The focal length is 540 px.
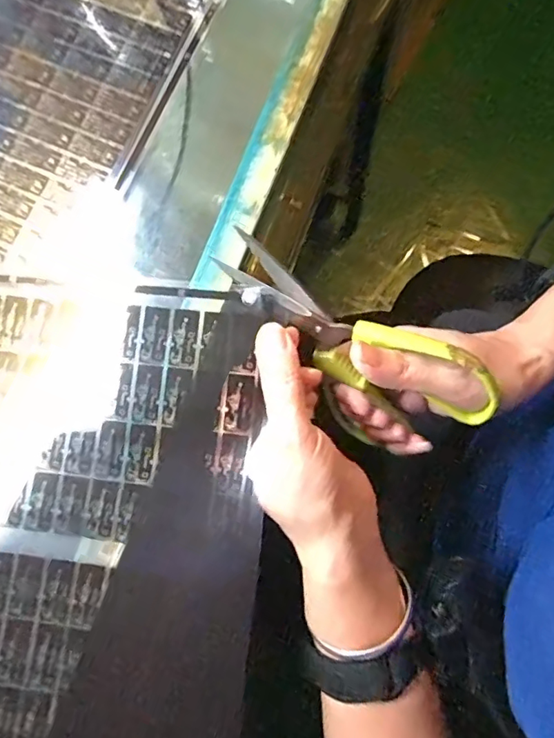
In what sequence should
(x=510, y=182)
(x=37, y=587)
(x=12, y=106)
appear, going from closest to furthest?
1. (x=37, y=587)
2. (x=12, y=106)
3. (x=510, y=182)

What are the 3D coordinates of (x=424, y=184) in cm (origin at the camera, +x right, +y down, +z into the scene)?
(30.1, -37.6, 108.1)

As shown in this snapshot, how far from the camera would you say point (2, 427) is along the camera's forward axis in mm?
298

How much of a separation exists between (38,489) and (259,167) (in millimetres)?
223

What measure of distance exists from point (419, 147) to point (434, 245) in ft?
0.667

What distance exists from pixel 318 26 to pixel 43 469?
0.315m

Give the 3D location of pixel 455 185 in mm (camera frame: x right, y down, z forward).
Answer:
(367, -376, 1086)

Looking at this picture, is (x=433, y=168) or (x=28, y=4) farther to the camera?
(x=433, y=168)

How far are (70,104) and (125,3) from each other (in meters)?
0.076

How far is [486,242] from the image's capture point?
113.7 cm

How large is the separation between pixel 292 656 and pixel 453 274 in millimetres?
457

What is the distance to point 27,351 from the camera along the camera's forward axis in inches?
11.94

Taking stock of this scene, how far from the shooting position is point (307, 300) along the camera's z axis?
0.901 feet

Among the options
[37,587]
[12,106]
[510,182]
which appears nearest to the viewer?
[37,587]

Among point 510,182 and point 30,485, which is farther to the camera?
point 510,182

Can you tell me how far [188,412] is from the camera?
287 mm

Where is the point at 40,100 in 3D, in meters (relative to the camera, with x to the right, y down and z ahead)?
(-0.146, -0.167, 0.334)

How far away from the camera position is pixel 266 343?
0.275 metres

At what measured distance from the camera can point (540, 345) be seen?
0.296 meters

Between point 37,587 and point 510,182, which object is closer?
point 37,587

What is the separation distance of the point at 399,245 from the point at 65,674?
1.020m

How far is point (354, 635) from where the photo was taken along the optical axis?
277 millimetres

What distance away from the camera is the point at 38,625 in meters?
0.281
